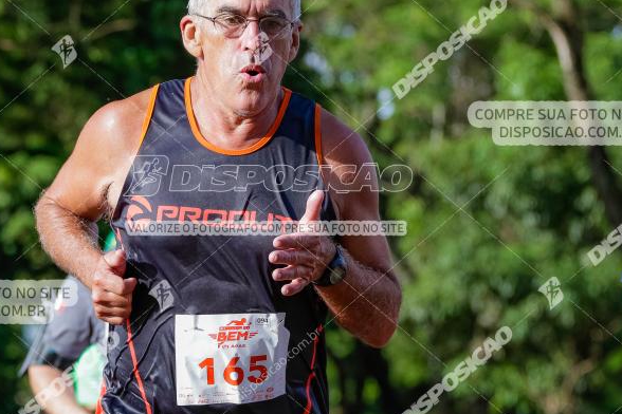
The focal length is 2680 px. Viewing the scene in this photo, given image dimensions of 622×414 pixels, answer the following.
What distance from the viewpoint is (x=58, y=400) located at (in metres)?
11.7

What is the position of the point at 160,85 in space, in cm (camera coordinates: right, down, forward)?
(-49, -39, 864)

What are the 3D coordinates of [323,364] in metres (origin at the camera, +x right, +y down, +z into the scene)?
(0.04, 0.48, 8.18)

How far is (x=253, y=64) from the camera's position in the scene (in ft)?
26.6

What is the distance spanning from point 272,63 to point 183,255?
2.21 ft

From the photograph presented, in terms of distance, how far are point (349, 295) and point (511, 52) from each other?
28.9 m

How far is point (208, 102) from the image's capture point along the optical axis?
824 cm

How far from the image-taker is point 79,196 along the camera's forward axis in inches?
338

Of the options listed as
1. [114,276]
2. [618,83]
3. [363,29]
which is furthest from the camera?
[363,29]

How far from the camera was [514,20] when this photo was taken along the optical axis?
37882 mm

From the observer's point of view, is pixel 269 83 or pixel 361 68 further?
pixel 361 68

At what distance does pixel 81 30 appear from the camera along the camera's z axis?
2331 centimetres

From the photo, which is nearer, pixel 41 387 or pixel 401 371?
pixel 41 387

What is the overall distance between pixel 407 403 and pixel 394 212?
3642 mm

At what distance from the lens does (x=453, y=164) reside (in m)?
34.9

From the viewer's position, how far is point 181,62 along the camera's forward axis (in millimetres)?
22509

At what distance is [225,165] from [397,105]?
97.4 ft

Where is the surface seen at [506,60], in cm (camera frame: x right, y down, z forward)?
(267, -200, 3672)

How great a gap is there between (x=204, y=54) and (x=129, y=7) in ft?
47.9

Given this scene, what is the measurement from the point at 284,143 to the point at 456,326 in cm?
2843

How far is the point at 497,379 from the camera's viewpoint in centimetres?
3713

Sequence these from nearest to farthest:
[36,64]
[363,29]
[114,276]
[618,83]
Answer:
[114,276] < [36,64] < [618,83] < [363,29]

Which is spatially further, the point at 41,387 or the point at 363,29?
the point at 363,29
